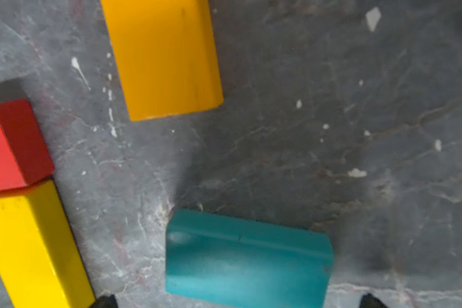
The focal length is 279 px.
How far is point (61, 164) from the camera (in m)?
0.118
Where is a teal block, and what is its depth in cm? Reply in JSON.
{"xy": [245, 264], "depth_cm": 10.1}
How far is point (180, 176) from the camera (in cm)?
11.1
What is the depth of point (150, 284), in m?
0.130
